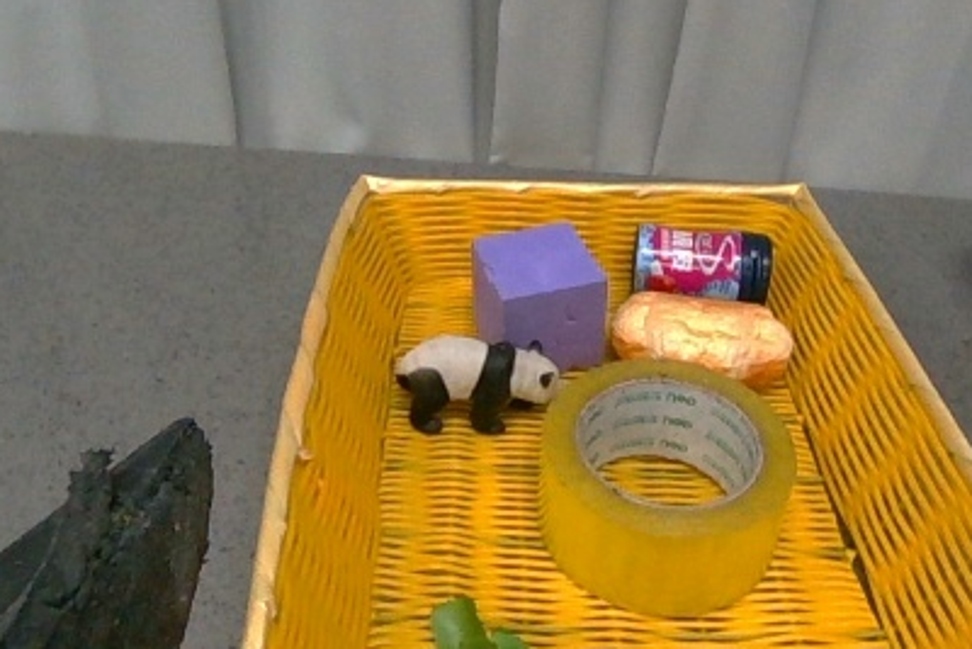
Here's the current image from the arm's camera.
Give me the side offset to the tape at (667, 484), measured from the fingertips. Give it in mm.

64 mm to the right

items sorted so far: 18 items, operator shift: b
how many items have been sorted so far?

18 items

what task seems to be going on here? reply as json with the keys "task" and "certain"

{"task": "probably picking items from a basket or placing them in it", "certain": false}

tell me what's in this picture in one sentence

a yellow woven basket on a grey surface holds a purple block, a toy panda, a roll of tape, a small jar-like container with a pink label, a shiny orange-gold lump and something green at the bottom edge, with a dark gripper finger off to the left.

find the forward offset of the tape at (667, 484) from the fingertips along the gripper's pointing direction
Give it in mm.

279 mm

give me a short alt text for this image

assorted small objects in a yellow basket

